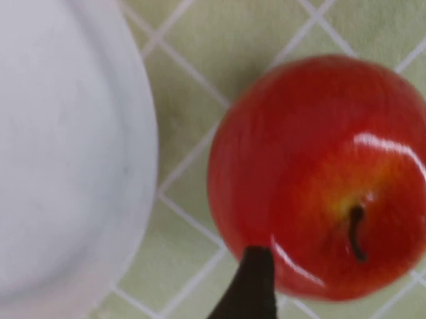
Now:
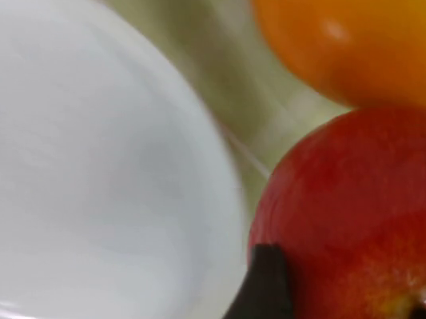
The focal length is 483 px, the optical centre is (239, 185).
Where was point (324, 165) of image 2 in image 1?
moved
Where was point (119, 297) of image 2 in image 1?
[36, 222]
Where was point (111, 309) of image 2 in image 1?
[30, 236]
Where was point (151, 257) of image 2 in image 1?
[63, 172]
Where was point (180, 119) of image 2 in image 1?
[66, 5]
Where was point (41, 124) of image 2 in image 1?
out of view
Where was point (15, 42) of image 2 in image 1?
out of view
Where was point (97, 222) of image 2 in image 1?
out of view
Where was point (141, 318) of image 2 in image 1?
[64, 243]
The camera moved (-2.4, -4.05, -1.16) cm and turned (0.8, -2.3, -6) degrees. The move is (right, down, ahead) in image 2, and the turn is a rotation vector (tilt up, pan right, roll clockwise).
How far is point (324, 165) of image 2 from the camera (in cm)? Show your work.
In image 1: it moved, so can't triangulate
Estimated depth ≈ 10.8 cm
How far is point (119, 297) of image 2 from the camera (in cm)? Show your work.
In image 1: (36, 222)
Lens distortion: small
Without the rotation = (36, 222) rotated by (-0.8, 2.3, 6) degrees = (55, 208)
Shift in y = 208 - 297 = -89 px
Pixels from centre = 208 - 185 = 23 px
Depth = (focal length * move down - pixels from centre * move ahead) / shift = (483 * (-4.05) - 23 * (-1.16)) / (-89) = (-1956.15 - (-26.68)) / (-89) = -1929.47 / (-89) = 21.7 cm
